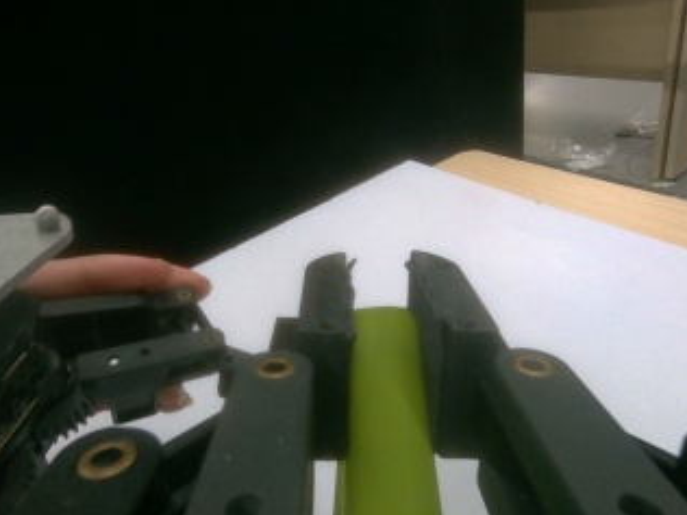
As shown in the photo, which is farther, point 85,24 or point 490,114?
point 490,114

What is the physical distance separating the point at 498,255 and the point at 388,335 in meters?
0.326

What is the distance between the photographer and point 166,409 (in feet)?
0.575

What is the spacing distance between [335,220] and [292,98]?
2.309 ft

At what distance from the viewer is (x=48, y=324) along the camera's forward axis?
0.500ft

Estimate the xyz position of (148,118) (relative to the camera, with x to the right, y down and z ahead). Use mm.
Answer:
(-369, -263, 887)

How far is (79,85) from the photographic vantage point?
0.788 metres

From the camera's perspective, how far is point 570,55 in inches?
65.86

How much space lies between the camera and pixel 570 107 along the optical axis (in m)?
2.294

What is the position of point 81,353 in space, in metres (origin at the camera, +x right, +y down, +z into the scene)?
(-0.090, 0.033, 0.161)

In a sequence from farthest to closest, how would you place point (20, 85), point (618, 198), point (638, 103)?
point (638, 103)
point (20, 85)
point (618, 198)

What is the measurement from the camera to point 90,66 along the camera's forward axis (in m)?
0.797

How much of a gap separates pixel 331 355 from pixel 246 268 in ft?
1.329

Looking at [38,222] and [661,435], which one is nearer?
[38,222]

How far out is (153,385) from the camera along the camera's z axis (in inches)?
6.29

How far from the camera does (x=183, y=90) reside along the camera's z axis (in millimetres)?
927

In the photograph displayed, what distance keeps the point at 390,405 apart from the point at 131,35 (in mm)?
949

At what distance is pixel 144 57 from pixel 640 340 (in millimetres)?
895

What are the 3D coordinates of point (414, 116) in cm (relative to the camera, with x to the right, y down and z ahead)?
(21.4, -43.0, 144.2)

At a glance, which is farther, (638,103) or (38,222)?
(638,103)

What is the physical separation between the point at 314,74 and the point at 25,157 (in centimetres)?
66.1

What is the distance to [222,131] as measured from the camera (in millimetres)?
1006

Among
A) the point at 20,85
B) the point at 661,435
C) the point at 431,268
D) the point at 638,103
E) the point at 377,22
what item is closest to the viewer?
the point at 431,268
